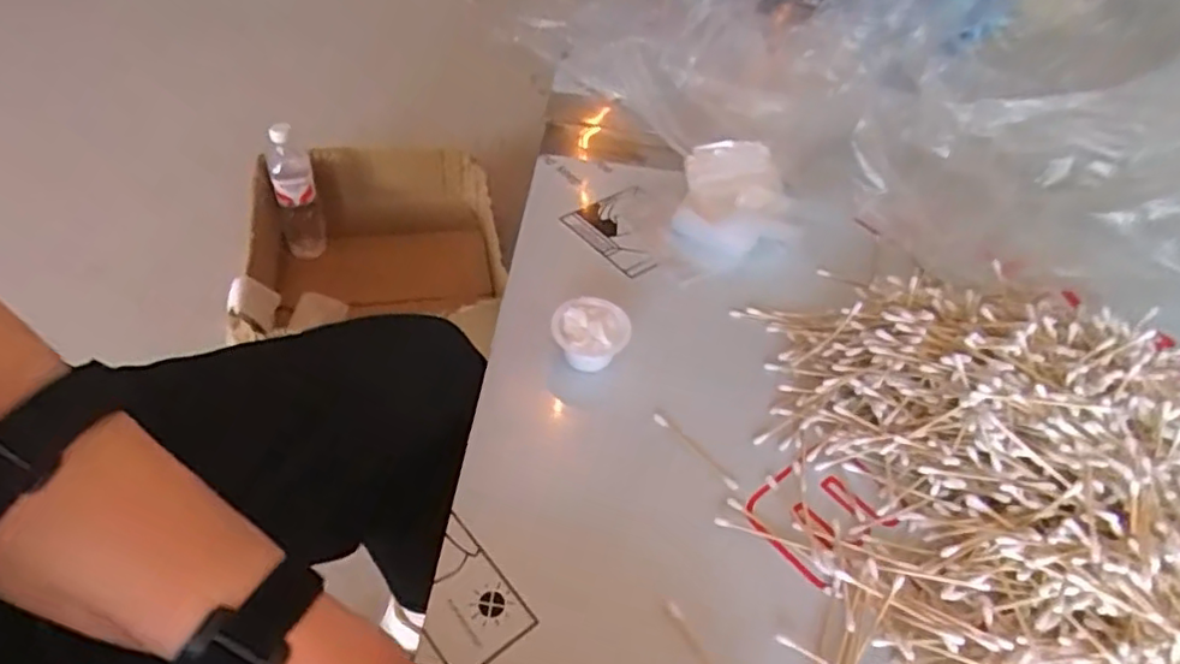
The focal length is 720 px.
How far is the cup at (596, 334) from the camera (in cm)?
49.7
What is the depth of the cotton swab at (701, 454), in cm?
46.3
